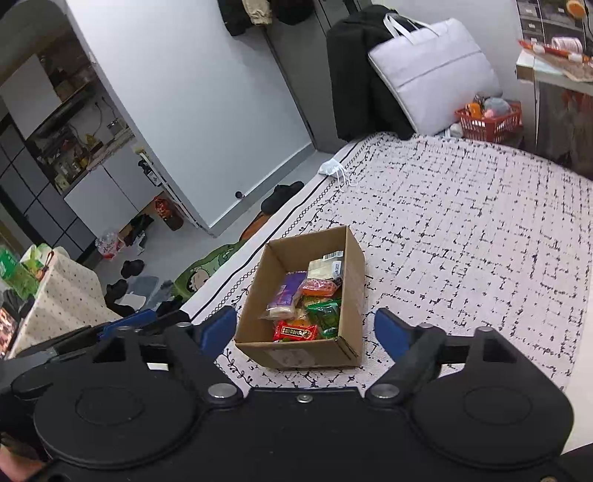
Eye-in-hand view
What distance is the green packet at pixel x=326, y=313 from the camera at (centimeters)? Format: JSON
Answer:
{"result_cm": 36.4}
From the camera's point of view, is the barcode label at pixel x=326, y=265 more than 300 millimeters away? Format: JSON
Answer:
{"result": true}
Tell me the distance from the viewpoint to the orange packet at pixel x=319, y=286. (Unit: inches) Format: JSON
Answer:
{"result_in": 16.2}
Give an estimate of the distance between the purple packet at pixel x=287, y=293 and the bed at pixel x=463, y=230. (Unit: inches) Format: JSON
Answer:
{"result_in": 12.6}
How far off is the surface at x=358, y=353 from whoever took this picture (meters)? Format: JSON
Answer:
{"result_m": 0.332}
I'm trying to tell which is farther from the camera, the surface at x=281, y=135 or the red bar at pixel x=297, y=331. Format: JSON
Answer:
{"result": "surface at x=281, y=135"}
